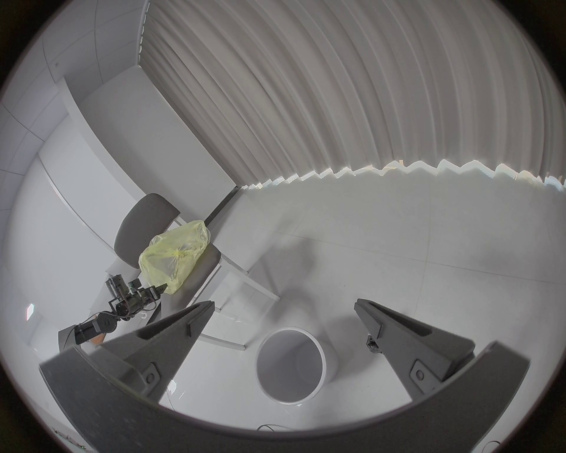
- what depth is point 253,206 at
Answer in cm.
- Somewhere near 179.6 cm.
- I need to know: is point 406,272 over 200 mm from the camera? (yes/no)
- yes
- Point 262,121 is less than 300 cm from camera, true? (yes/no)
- yes
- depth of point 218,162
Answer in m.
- 2.233 m, roughly.
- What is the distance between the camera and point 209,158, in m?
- Somewhere near 2.174 m.
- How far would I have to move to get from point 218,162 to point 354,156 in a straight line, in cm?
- Best guess: 203.8 cm.
